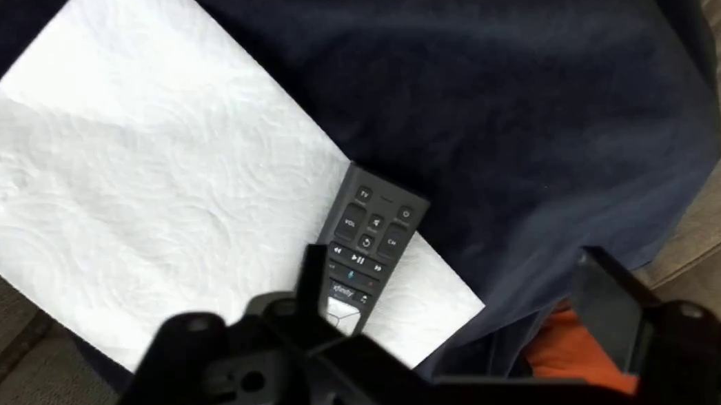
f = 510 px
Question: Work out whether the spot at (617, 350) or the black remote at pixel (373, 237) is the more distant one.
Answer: the black remote at pixel (373, 237)

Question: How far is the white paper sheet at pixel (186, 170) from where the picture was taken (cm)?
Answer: ~28.1 centimetres

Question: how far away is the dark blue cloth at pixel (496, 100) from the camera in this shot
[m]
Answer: ~0.311 metres

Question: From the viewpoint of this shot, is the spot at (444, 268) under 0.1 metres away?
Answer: no

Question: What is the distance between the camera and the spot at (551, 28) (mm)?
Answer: ~303 millimetres

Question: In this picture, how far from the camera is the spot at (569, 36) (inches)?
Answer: ~12.1 inches

